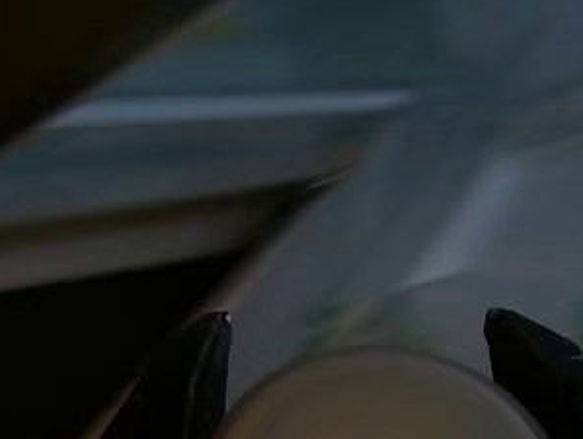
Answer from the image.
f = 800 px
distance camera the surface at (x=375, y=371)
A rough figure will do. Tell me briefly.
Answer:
Estimated at 79 millimetres.
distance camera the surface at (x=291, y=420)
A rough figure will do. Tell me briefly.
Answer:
Estimated at 76 millimetres.
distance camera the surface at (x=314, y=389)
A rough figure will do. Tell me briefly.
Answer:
Estimated at 78 millimetres.
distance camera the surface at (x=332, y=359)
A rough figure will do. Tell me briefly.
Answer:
Estimated at 81 millimetres.
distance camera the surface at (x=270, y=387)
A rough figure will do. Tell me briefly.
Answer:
Estimated at 79 millimetres.
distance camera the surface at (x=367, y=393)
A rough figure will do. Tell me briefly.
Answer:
Estimated at 77 millimetres.
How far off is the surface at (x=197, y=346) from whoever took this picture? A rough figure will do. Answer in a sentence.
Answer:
It's 93 millimetres away.
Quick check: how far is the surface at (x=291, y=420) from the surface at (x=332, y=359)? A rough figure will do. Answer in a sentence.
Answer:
I'd say 8 millimetres.
